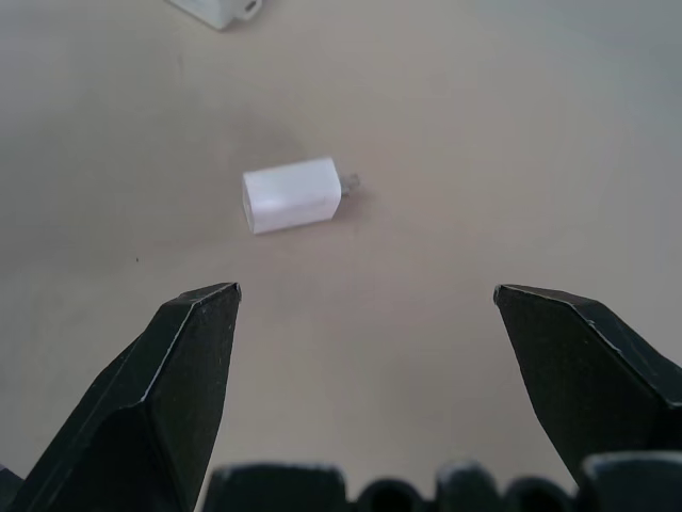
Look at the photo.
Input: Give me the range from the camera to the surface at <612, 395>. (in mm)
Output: 64mm
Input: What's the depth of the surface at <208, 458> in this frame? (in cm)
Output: 7.8cm
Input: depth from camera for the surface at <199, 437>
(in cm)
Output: 7.3cm
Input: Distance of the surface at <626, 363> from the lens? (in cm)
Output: 6.2cm
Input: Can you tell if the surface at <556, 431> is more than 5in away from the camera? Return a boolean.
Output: false
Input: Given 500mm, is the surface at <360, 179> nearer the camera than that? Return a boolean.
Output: true
